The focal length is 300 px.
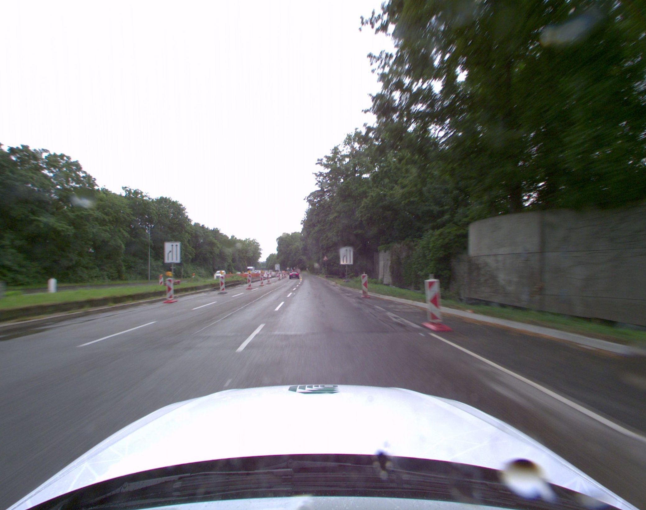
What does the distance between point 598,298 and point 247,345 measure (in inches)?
444

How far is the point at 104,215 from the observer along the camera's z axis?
131 ft

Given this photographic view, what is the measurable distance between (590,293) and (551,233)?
2297 mm

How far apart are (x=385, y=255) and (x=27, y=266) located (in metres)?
36.5

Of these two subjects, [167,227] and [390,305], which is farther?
[167,227]

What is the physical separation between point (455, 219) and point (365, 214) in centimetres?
702

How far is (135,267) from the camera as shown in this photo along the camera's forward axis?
155 feet

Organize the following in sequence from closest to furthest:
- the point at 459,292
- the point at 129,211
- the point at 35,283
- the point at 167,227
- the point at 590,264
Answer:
1. the point at 590,264
2. the point at 459,292
3. the point at 35,283
4. the point at 129,211
5. the point at 167,227

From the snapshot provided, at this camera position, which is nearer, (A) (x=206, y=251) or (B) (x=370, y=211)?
(B) (x=370, y=211)

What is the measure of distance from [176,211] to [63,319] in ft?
172

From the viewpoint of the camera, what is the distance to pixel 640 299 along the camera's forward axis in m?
9.28

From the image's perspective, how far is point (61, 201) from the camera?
3262cm

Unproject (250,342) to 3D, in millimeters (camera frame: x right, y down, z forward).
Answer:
(-1611, 1920, 6490)

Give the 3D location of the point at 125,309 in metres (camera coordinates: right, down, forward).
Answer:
(-8.85, 2.40, 12.96)

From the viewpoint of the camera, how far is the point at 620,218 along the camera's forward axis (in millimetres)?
9883

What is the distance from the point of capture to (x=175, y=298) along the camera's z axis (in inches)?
701

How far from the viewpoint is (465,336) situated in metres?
6.77

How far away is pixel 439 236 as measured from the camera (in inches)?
812

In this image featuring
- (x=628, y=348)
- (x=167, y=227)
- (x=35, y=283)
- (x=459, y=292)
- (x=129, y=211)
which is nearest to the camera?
(x=628, y=348)

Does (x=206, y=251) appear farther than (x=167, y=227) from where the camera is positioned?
Yes

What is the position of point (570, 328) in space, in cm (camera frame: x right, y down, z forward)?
(515, 153, 649)

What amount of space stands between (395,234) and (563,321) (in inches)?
965

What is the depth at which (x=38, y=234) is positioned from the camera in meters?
30.0
